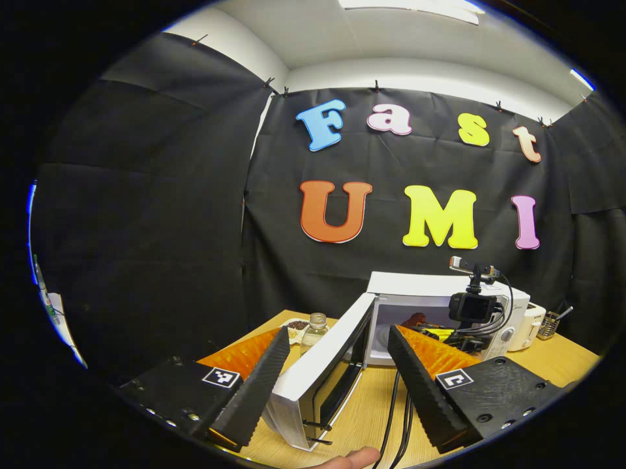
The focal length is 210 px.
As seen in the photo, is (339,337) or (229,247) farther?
(229,247)

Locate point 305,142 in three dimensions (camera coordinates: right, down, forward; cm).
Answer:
(-5.0, -50.0, 91.3)

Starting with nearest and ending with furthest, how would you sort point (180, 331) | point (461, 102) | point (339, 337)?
point (339, 337) < point (180, 331) < point (461, 102)

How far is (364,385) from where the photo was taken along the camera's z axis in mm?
319

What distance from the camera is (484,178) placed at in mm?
690

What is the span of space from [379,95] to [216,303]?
139.2 cm

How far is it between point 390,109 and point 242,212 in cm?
91.9

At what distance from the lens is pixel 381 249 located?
2.586 ft

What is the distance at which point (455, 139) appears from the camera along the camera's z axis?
2.426 ft

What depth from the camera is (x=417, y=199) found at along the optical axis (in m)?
0.774

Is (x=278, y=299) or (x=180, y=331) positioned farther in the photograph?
(x=278, y=299)

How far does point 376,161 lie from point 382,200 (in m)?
0.213

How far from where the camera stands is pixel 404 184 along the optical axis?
0.795 meters

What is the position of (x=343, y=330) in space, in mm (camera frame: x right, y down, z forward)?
(34, 138, 235)

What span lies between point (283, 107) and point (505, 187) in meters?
1.227

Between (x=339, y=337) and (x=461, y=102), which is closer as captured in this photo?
(x=339, y=337)

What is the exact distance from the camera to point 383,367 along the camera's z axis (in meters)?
0.384

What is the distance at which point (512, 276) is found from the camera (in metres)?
0.577

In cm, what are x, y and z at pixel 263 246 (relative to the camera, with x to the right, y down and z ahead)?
(-21.4, 5.8, 88.1)

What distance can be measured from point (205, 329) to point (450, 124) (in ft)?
5.160

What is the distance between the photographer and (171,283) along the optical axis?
0.614 meters

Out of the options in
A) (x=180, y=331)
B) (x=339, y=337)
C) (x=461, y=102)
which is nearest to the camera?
(x=339, y=337)

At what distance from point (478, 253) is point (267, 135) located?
116.2 centimetres
